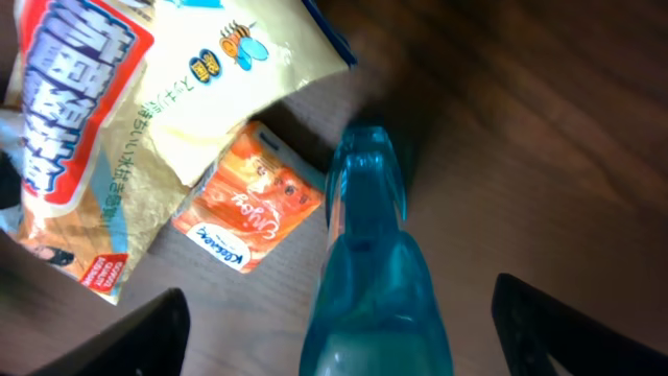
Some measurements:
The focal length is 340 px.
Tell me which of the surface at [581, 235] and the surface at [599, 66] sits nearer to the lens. the surface at [599, 66]
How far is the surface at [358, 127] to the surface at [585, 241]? 6.3 inches
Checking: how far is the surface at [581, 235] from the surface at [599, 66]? 4.0 inches
